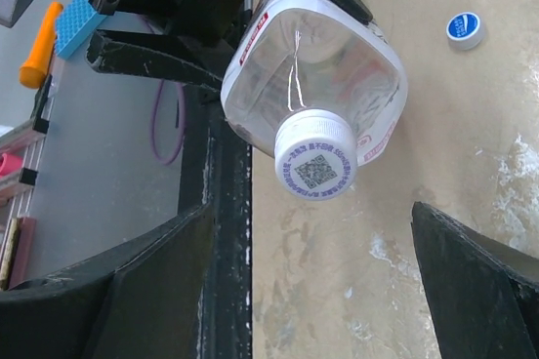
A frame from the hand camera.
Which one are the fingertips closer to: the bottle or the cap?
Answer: the cap
